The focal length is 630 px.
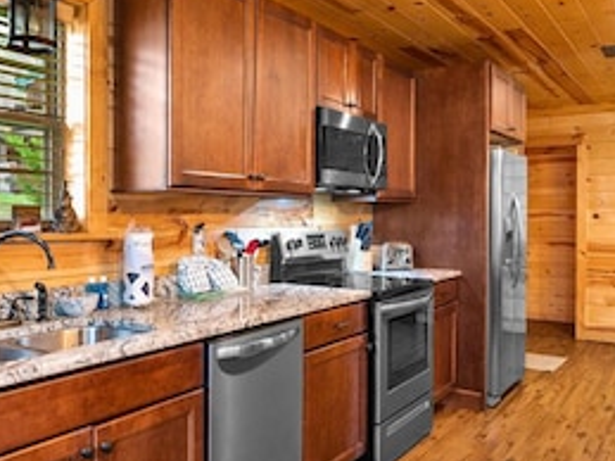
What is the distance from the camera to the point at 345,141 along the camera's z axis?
358 cm

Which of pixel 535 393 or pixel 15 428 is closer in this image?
pixel 15 428

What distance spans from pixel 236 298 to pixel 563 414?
266 centimetres

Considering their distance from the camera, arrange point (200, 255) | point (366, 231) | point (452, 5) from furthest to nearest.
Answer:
point (366, 231) → point (452, 5) → point (200, 255)

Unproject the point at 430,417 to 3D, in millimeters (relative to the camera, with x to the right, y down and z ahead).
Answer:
(709, 1091, 3847)

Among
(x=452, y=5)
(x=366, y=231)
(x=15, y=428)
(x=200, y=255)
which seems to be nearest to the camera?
(x=15, y=428)

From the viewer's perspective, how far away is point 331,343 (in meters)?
2.89

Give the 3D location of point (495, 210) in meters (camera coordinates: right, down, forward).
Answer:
(1.26, -0.15, 4.44)

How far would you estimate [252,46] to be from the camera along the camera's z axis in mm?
2878

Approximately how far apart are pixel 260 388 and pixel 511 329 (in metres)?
2.81

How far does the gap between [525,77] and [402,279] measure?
8.14 feet

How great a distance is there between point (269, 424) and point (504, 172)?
281cm

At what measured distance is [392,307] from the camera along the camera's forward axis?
10.9ft

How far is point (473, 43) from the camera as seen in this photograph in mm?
4334

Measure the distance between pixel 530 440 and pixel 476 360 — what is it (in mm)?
706

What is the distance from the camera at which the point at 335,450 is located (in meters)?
2.97

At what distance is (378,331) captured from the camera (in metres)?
3.20

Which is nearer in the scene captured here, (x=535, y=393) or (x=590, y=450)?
(x=590, y=450)

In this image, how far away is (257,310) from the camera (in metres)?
2.49

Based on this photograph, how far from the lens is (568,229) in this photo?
726cm

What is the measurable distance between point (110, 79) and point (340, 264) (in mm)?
1997

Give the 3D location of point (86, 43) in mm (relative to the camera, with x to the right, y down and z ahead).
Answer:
(-894, -751, 2441)

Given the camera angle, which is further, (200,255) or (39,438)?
(200,255)
